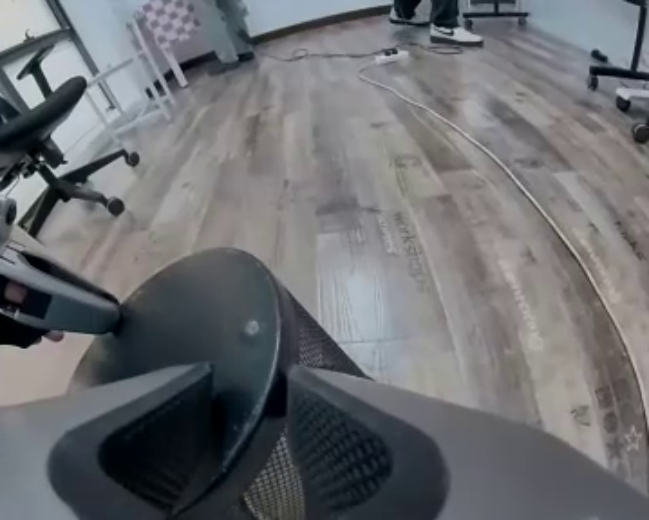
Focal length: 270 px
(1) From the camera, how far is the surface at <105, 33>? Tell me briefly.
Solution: Somewhere near 138.8 cm.
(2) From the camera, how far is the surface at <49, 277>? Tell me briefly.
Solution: Somewhere near 12.7 cm.
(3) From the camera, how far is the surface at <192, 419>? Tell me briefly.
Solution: Somewhere near 9.0 cm.
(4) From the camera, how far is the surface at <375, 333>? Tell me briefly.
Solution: Somewhere near 43.4 cm.
